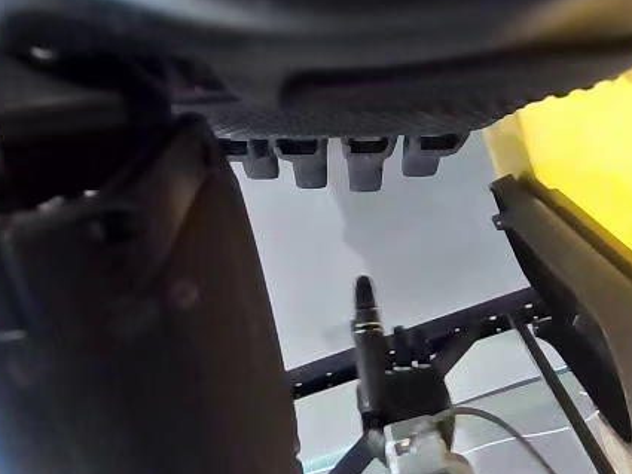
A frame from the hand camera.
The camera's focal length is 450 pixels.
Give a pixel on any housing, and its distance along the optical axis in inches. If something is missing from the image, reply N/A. x=601, y=321, 10.7 inches
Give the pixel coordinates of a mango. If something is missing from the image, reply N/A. N/A
